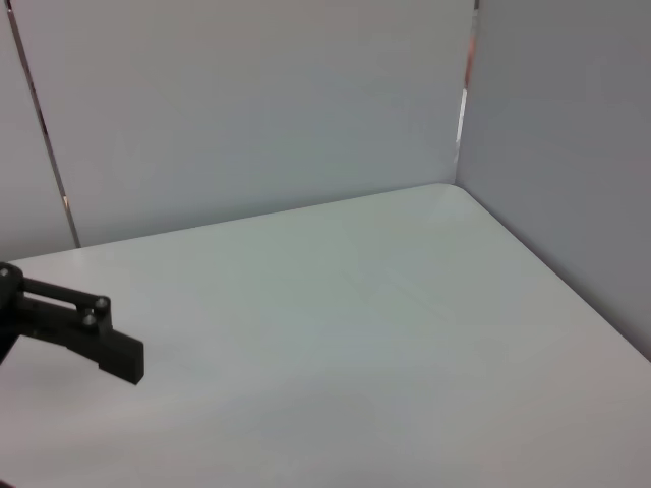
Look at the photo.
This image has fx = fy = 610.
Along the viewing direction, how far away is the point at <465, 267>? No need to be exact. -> About 559 mm.
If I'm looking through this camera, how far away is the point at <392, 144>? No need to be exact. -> The camera is 643 mm from the point at <392, 144>.
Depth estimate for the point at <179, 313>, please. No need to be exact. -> Its depth is about 503 mm.
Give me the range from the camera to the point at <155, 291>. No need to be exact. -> About 526 mm from the camera.
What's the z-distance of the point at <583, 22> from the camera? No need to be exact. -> 475 mm, roughly.
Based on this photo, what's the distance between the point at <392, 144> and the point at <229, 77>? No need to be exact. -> About 186 mm apart.
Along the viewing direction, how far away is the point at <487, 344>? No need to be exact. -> I'd say 479 mm.
